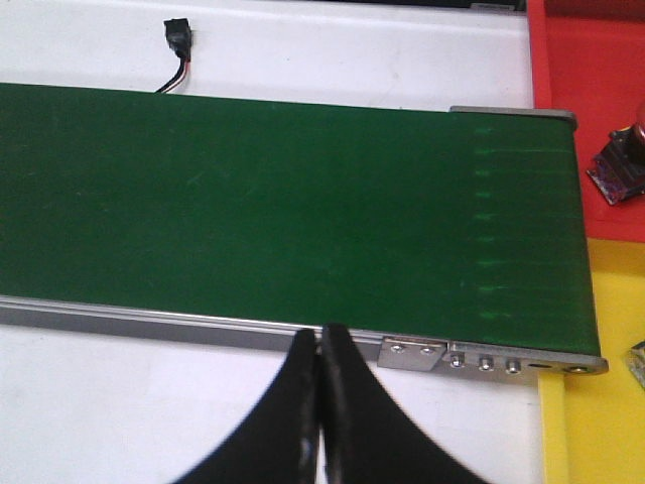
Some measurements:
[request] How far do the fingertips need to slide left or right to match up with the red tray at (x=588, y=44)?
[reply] Right 22.4 cm
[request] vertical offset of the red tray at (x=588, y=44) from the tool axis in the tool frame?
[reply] Up 6.9 cm
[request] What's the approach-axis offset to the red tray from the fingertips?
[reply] 36.0 cm
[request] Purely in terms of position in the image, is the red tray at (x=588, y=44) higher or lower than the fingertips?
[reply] Higher
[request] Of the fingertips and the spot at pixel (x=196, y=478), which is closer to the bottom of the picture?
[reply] The spot at pixel (x=196, y=478)
